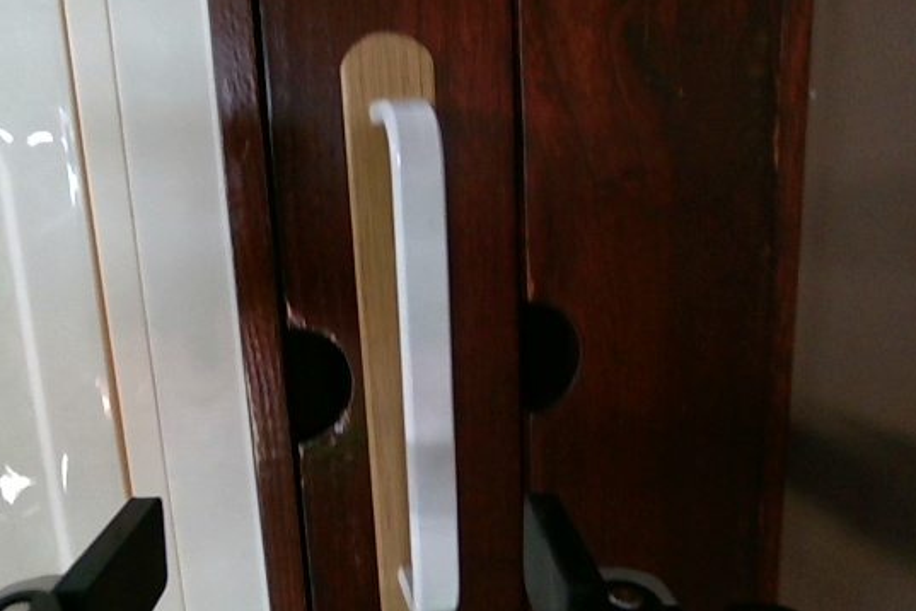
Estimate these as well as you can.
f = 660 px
<question>Align with the handle at (x=420, y=360): left or right?</question>
<answer>right</answer>
<question>How far from the camera would you say the handle at (x=420, y=360) is in millimeters? Leave out the unit.</question>
<answer>188</answer>
